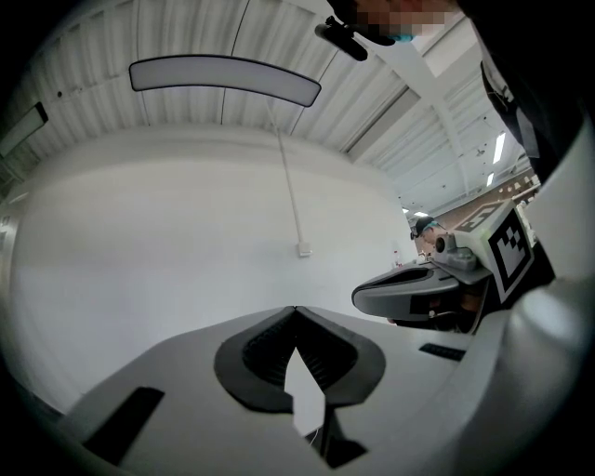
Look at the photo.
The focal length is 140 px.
What depth would a depth sensor at the camera report for the small wall box at (305, 248)? [inches] Tell me briefly.
Roughly 35.0 inches from the viewpoint.

How far away does point (192, 224) sit from the point where this was shot? [inches] Answer in a sentence.
It's 27.0 inches away.

the depth at point (285, 178)? [inches] Tell me briefly.
Around 40.5 inches.

